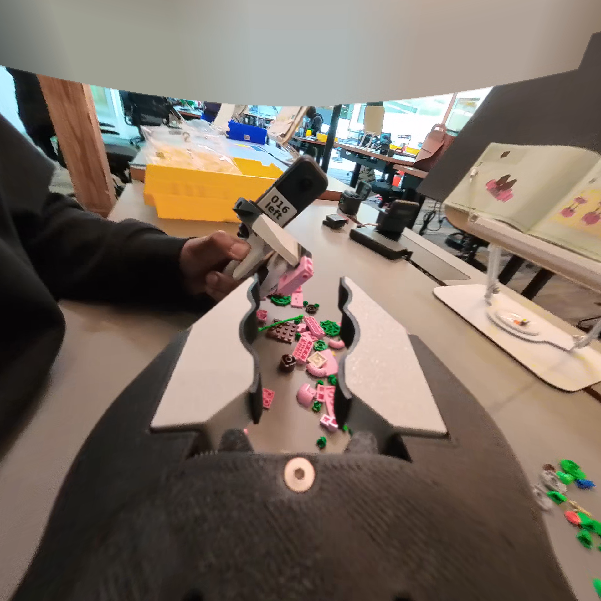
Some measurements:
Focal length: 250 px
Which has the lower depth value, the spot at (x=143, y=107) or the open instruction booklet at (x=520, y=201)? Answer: open instruction booklet at (x=520, y=201)
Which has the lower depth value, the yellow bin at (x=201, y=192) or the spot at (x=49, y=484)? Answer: spot at (x=49, y=484)
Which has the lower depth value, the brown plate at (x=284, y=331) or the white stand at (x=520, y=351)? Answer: brown plate
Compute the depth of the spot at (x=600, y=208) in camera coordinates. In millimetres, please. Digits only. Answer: 271
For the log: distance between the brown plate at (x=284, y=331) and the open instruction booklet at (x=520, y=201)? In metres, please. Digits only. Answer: 0.342
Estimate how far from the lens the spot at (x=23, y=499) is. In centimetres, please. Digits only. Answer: 14.9
